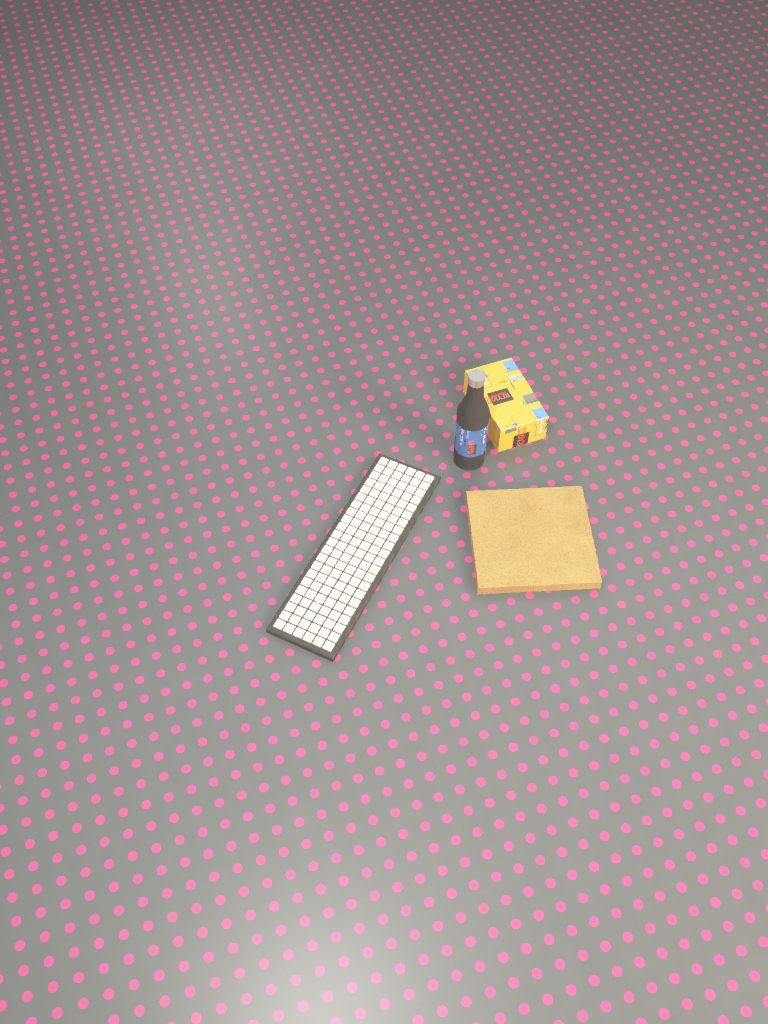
1. How far is the keyboard at (353, 558) from me, looking through this camera in meters? No need to be exact. Return JSON.
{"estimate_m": 1.9}
2. Is it pixel (562, 548) or pixel (355, 240) that's closer to the camera? Return JSON.
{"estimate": "pixel (562, 548)"}
3. What's the distance to the bottle at (472, 424) from the camera position in meters? No need to be exact. Return JSON.
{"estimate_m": 1.9}
